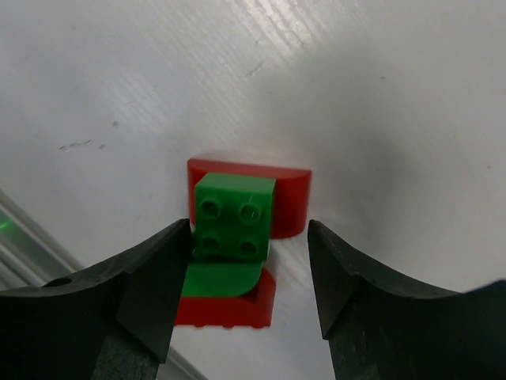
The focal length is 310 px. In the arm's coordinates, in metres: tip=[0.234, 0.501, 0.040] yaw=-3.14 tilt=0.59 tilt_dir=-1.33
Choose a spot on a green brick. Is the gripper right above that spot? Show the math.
Green brick: at (234, 203)
Spot straight below the gripper: (247, 227)
Error right in the picture ≈ -0.002 m
Error up in the picture ≈ 0.019 m
Picture right, in the arm's axes = (cos(yaw), sin(yaw)) = (cos(-3.14), sin(-3.14)) = (-1.000, -0.002)
Picture up, in the arm's axes = (-sin(yaw), cos(yaw)) = (0.002, -1.000)
Move = error right * picture right + error up * picture up = -0.002 * (-1.000, -0.002) + 0.019 * (0.002, -1.000) = (0.002, -0.019) m
New position = tip + move = (0.234, 0.501) + (0.002, -0.019) = (0.236, 0.482) m
Distance to move = sqrt(0.002^2 + (-0.019)^2) = 0.019 m
Lined up (within 0.02 m)? 0.019 < 0.02, so yes
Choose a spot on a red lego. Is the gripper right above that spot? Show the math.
Red lego: at (292, 181)
Spot straight below the gripper: (247, 227)
Error right in the picture ≈ 0.020 m
Error up in the picture ≈ 0.023 m
Picture right, in the arm's axes = (cos(yaw), sin(yaw)) = (cos(-3.14), sin(-3.14)) = (-1.000, -0.002)
Picture up, in the arm's axes = (-sin(yaw), cos(yaw)) = (0.002, -1.000)
Move = error right * picture right + error up * picture up = 0.020 * (-1.000, -0.002) + 0.023 * (0.002, -1.000) = (-0.020, -0.023) m
New position = tip + move = (0.234, 0.501) + (-0.020, -0.023) = (0.214, 0.478) m
Distance to move = sqrt((-0.020)^2 + (-0.023)^2) = 0.030 m
Lined up (within 0.02 m)? 0.030 >= 0.02, so no
